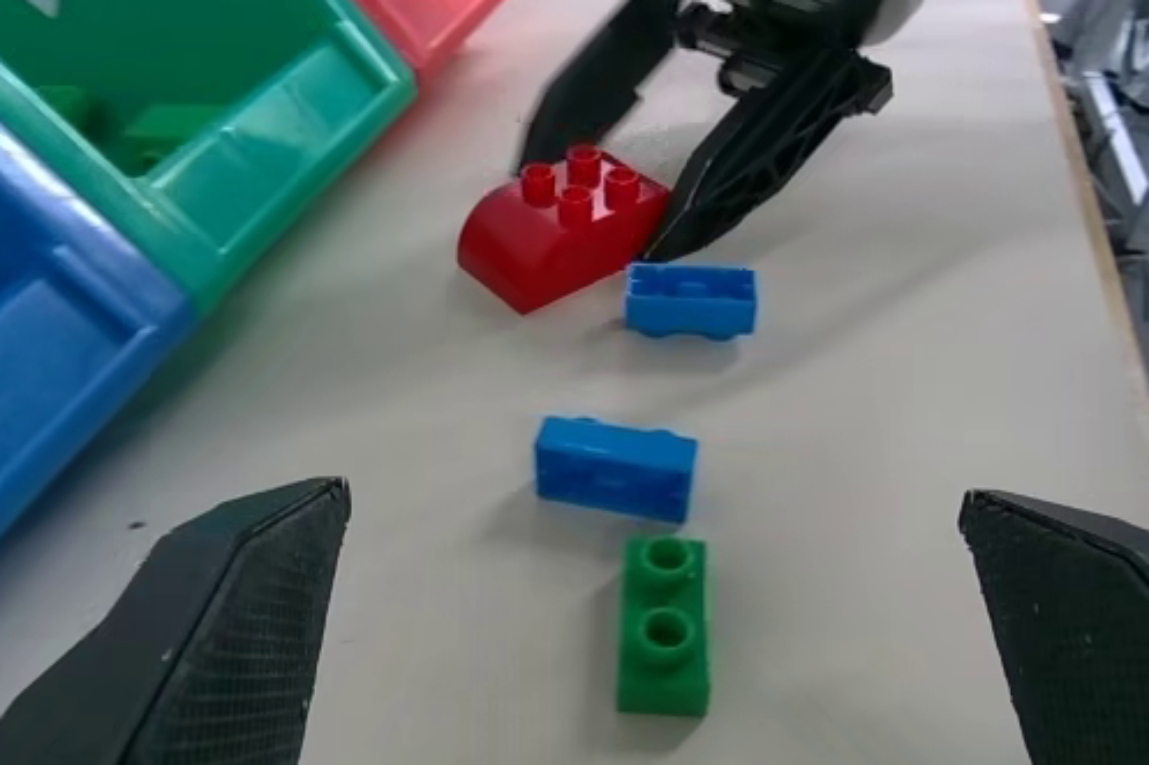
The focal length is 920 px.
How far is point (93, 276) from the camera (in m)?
0.181
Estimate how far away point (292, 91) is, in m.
0.243
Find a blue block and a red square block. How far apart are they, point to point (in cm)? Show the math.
Blue block: pixel (597, 465), depth: about 18.7 cm
Red square block: pixel (565, 225), depth: about 23.5 cm
Gap across the image: about 6.2 cm
Depth gap = 23.5 - 18.7 = 4.8 cm
Straight-line distance = sqrt(gap across the image^2 + depth gap^2) = sqrt(6.2^2 + 4.8^2) = 7.8 cm
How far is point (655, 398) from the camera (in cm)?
21.4
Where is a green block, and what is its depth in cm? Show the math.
Pixel: (664, 615)
Edges: (663, 537), (663, 712)
Size in pixels = 712 - 537 = 175 px
Real size: about 3.3 cm
Distance from the camera = focal length * real size / size in pixels = 920 * 3.3 / 175 = 17.3 cm
